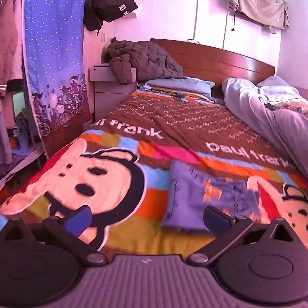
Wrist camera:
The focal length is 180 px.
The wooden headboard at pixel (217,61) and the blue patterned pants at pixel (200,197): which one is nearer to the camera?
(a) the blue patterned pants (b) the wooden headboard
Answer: (a)
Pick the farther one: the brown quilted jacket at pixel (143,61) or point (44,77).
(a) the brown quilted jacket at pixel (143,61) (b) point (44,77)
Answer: (a)
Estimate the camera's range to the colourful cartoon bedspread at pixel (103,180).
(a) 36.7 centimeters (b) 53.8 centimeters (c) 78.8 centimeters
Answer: (a)
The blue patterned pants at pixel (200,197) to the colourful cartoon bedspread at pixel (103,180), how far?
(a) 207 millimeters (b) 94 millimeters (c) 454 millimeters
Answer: (a)
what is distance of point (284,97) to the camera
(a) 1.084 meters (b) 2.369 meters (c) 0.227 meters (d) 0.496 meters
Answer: (a)
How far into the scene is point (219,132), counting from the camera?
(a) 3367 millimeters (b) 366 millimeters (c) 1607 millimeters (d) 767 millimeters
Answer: (d)
